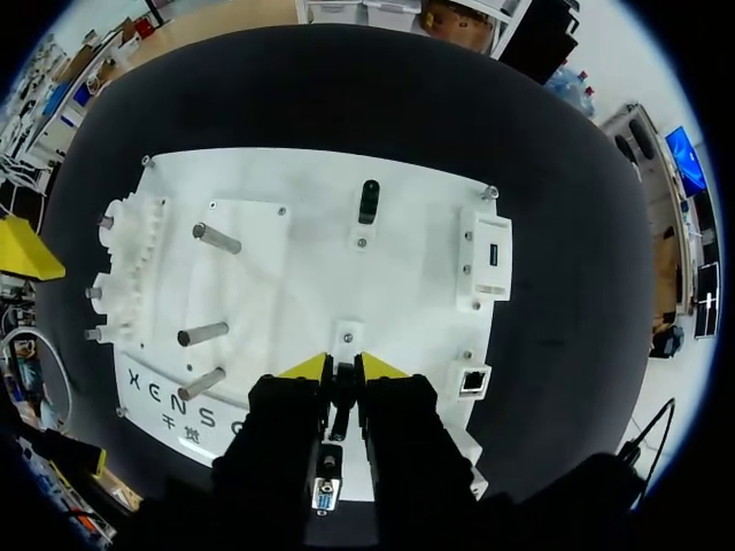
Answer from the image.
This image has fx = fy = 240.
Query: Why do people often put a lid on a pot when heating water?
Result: The lid keeps heat in, so the water boils sooner.
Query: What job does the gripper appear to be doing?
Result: It seems to be handling a small dark connector as part of a plugging or unplugging task on the white board.
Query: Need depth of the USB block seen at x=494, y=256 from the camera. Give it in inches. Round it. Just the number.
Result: 5
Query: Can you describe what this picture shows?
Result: A fisheye view looks down past a black and yellow gripper at a white board with metal pegs and connector sockets on a dark round table, with a cluttered workspace around it.
